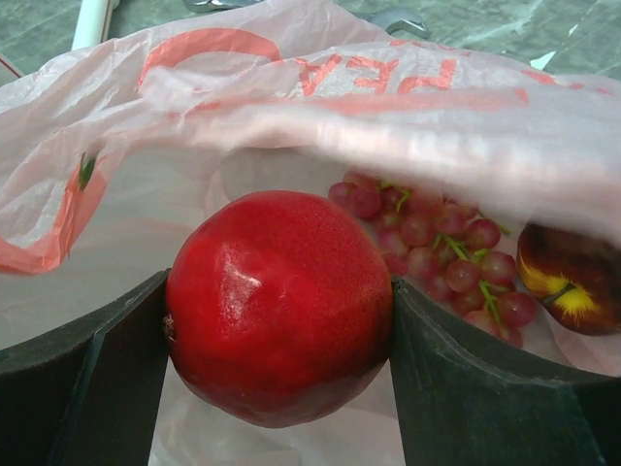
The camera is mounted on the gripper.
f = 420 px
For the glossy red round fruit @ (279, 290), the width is 6 cm.
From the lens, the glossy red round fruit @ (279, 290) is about 11 cm away.
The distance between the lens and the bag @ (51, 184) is 14 cm.
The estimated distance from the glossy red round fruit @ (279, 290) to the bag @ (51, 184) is 9 cm.
